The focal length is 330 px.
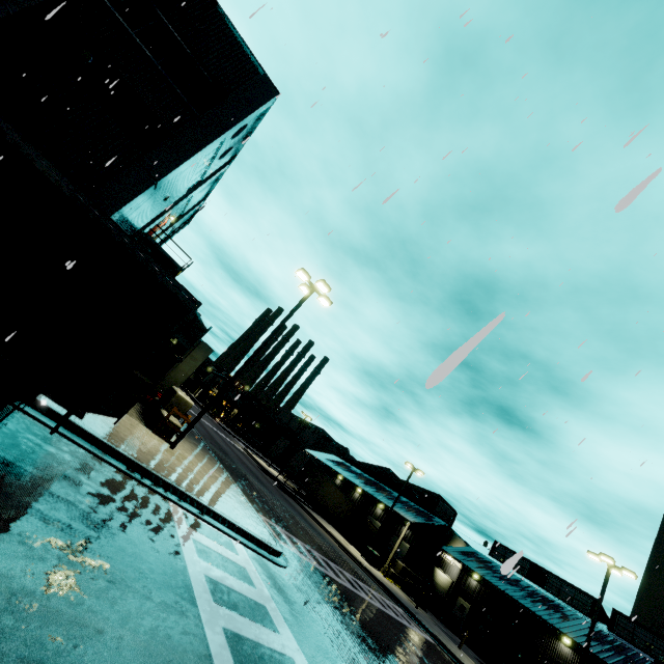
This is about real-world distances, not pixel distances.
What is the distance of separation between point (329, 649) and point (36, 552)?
7.21 metres

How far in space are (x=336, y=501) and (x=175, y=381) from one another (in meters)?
27.3

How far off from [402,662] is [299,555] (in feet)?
17.2

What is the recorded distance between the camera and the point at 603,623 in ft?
111

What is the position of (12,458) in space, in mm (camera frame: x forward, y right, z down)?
(5691, -5469, 2161)

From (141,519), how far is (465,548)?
43.6 metres

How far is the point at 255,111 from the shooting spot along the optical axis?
15.4 m

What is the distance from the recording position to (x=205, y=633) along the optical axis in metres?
5.23

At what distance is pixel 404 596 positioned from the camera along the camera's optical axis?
2753 centimetres

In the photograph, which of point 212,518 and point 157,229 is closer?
point 212,518

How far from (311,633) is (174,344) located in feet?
25.5

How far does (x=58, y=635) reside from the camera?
3.47 m

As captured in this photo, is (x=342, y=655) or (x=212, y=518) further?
(x=212, y=518)

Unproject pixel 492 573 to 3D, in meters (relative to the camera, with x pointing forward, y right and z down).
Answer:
(34.28, 16.55, 24.91)

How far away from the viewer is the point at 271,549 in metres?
11.3

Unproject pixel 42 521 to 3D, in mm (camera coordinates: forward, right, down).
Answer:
(4816, -4207, 2747)

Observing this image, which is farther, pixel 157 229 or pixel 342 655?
pixel 157 229

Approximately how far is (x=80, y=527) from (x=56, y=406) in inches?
180

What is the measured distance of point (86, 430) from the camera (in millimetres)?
8469

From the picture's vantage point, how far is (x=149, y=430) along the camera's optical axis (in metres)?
14.0

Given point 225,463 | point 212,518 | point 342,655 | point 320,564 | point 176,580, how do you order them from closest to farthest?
point 176,580 < point 342,655 < point 212,518 < point 320,564 < point 225,463

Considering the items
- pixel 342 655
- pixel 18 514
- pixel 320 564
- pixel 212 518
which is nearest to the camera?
pixel 18 514

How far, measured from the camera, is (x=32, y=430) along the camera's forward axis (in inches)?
280
